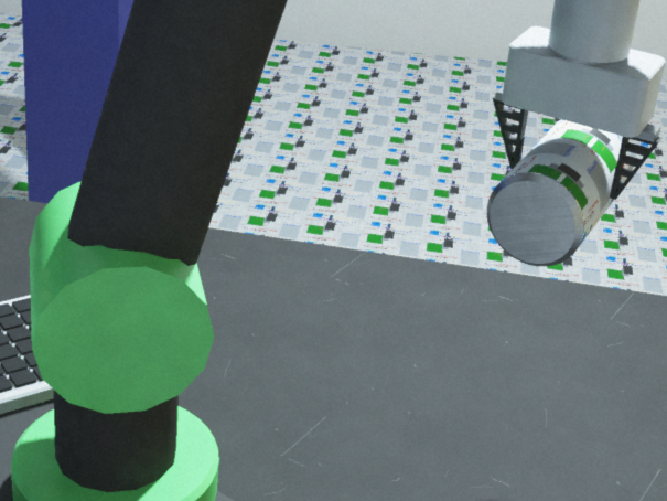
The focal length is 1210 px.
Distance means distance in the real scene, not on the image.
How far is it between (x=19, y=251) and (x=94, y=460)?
0.384 meters

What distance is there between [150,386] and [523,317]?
1.513ft

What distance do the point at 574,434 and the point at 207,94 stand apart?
45.6 cm

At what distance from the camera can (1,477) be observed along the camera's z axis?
870 millimetres

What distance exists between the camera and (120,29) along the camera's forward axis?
2.231 metres

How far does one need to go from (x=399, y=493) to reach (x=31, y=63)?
62.98 inches

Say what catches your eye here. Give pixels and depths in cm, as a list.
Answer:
- can (555, 194): 75.7 cm

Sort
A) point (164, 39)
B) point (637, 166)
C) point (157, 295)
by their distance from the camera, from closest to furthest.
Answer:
point (164, 39) → point (157, 295) → point (637, 166)

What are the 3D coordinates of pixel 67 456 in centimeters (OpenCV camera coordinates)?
(-17.7, 13.7, 81.5)

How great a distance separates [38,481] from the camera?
81.8cm

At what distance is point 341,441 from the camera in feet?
3.078

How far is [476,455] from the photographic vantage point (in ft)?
3.080

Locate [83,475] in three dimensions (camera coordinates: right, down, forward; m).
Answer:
(-0.166, 0.149, 0.812)

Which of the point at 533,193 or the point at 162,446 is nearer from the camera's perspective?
the point at 533,193

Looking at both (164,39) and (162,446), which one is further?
(162,446)

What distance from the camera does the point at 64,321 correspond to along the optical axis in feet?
2.359

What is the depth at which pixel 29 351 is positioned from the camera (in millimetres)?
974

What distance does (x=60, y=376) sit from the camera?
738 millimetres
